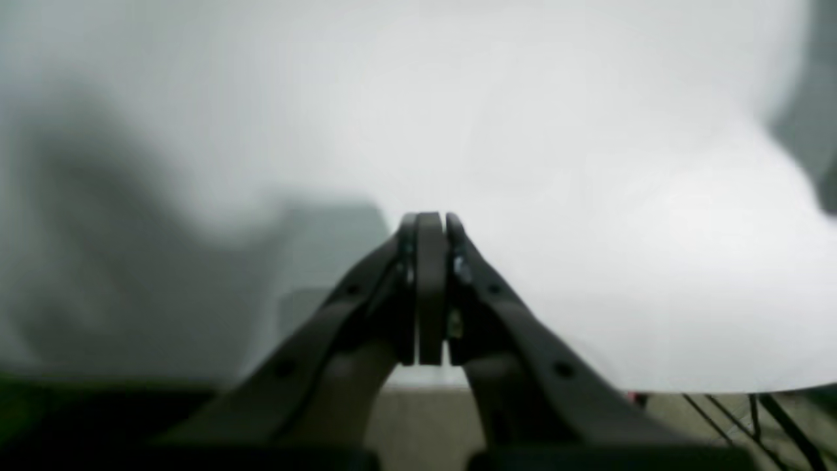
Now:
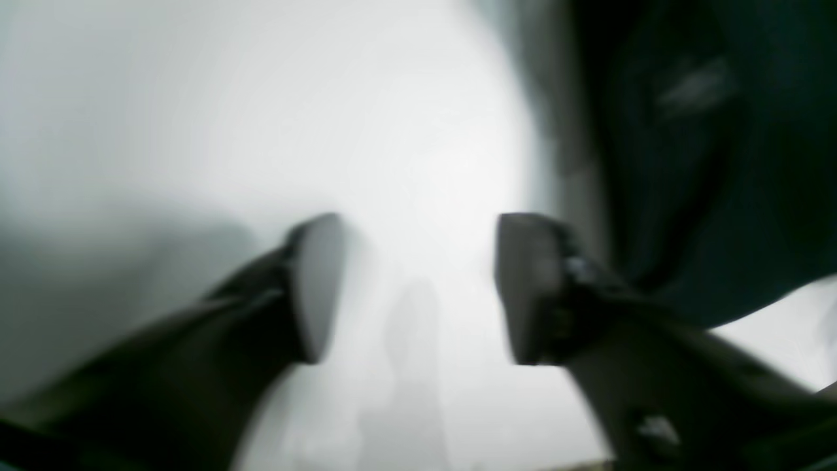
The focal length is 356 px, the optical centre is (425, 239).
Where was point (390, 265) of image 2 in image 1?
[647, 88]
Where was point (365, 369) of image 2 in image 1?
[583, 223]
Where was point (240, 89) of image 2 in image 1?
out of view
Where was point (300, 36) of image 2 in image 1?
out of view
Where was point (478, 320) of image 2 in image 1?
[760, 181]
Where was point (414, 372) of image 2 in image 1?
[649, 237]
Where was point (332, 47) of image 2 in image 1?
out of view
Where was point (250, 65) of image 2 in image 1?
out of view
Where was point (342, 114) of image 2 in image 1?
out of view
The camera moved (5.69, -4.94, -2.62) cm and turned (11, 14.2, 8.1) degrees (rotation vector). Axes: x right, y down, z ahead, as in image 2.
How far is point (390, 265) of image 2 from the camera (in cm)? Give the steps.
Same point in image 1: (647, 88)
Lens distortion: small
With the camera's turn undone = (647, 88) rotated by (-11, -14.2, -8.1) degrees = (515, 155)
Disparity in x = 515 - 390 = 125 px
Pixels from centre = 515 - 425 = 90 px
Depth = (focal length × move right - pixels from centre × move ahead) / disparity = (356 × 5.69 - 90 × (-2.62)) / 125 = (2025.64 - (-235.8)) / 125 = 2261.44 / 125 = 18.1 cm
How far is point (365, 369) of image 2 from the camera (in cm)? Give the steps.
Same point in image 1: (583, 223)
Lens distortion: small
With the camera's turn undone = (583, 223) rotated by (-11, -14.2, -8.1) degrees = (488, 276)
Disparity in x = 488 - 365 = 123 px
Pixels from centre = 488 - 425 = 63 px
Depth = (focal length × move right - pixels from centre × move ahead) / disparity = (356 × 5.69 - 63 × (-2.62)) / 123 = (2025.64 - (-165.06)) / 123 = 2190.7 / 123 = 17.8 cm
